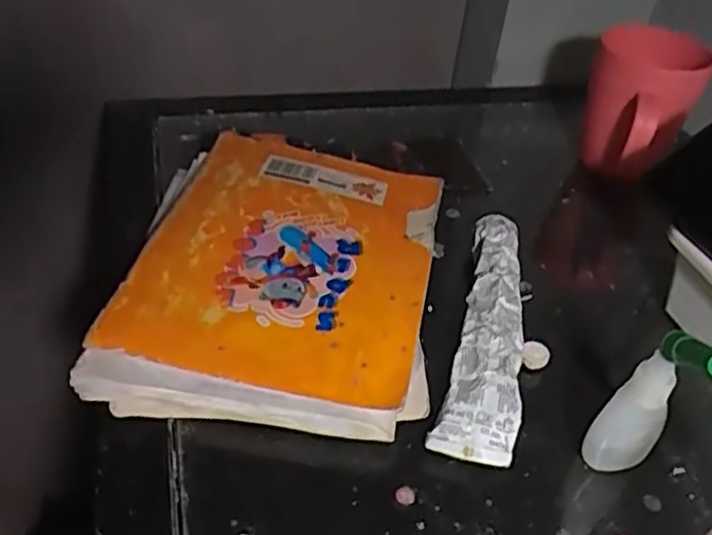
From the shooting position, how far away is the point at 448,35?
2.232ft

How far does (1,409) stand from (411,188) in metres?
0.628

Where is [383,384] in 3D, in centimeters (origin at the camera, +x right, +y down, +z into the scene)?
(1.3, 5.8, 34.3)

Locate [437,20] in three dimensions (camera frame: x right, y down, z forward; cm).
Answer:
(7.6, -23.1, 64.9)

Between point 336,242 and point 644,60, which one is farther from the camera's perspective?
point 644,60

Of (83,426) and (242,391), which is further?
(83,426)

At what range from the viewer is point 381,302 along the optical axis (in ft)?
1.259

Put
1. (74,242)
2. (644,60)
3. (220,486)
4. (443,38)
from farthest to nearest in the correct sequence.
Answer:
(443,38), (74,242), (644,60), (220,486)

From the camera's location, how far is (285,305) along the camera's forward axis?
14.85 inches

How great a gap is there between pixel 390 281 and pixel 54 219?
0.298m

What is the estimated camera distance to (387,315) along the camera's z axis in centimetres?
37.9

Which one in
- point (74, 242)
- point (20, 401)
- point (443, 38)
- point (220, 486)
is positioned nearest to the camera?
point (220, 486)

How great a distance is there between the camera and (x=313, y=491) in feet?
1.053

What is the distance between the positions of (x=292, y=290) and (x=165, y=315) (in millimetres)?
69

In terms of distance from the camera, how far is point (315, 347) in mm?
355

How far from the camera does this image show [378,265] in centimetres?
40.3

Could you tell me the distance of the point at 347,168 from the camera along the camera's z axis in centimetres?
47.7

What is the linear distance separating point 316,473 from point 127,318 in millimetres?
127

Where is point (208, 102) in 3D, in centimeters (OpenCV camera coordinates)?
(-12.6, -14.1, 59.5)

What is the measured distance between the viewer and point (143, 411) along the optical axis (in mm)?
339

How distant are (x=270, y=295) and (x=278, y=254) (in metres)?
0.030

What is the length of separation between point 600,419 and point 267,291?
0.598ft

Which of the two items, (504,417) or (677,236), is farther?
(677,236)
